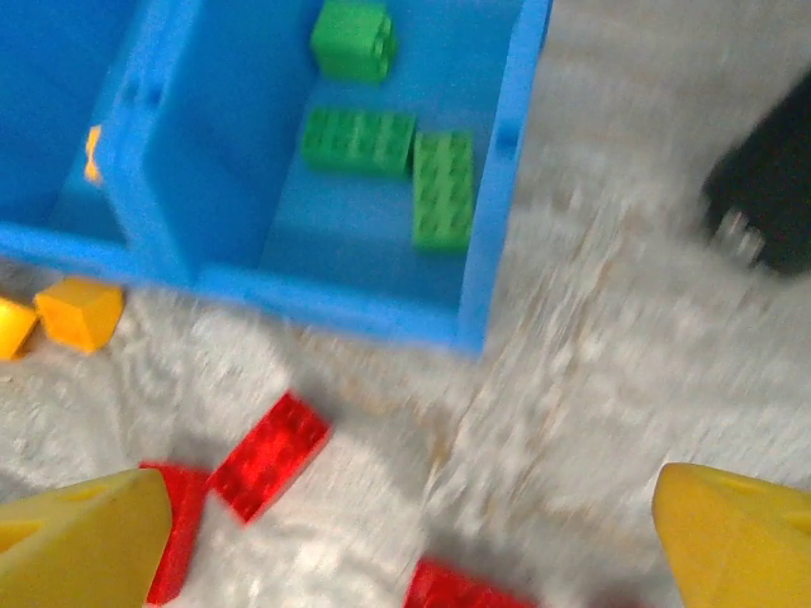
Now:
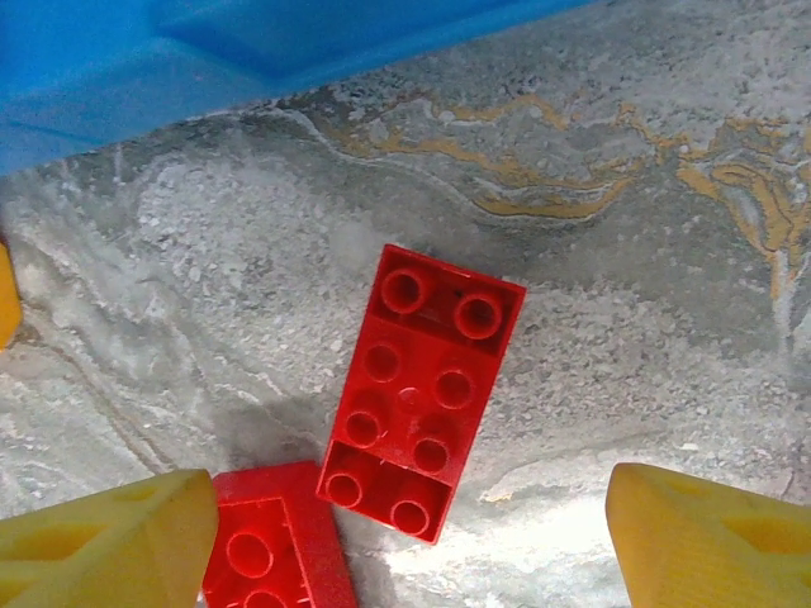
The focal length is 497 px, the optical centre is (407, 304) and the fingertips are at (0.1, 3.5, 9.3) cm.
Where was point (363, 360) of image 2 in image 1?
[255, 434]
